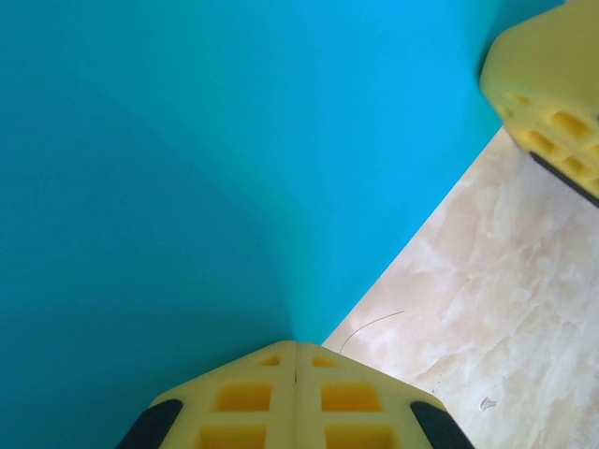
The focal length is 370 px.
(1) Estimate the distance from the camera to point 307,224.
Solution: Along the camera's viewing axis, point 307,224 is 8.8 cm out.
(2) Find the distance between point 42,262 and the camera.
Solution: The distance from the camera to point 42,262 comes out to 6.2 cm.
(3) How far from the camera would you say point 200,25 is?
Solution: From where the picture was taken, point 200,25 is about 6.6 cm away.
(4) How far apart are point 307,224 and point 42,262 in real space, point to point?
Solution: The Euclidean distance from point 307,224 to point 42,262 measures 5.3 cm.
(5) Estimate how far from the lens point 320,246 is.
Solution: The image puts point 320,246 at a depth of 9.2 cm.
